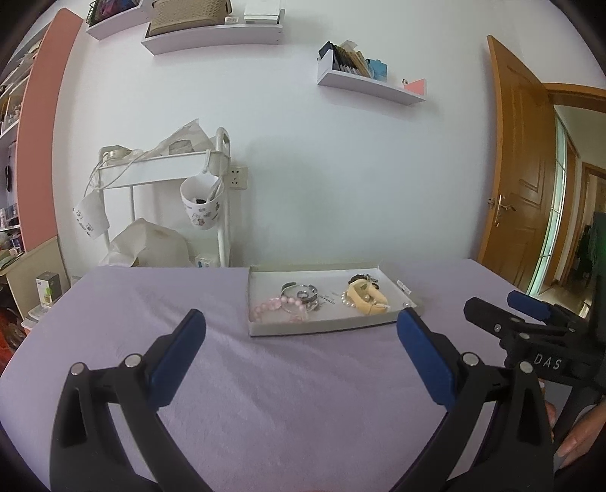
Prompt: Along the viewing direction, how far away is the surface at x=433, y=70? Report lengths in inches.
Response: 29 inches

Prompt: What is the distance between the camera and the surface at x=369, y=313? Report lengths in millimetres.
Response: 371 millimetres

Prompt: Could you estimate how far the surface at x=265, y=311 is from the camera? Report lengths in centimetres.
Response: 37 centimetres

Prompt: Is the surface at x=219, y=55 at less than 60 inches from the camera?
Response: yep

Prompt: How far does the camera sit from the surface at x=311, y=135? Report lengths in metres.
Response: 0.77 metres

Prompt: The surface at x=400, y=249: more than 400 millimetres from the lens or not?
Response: yep

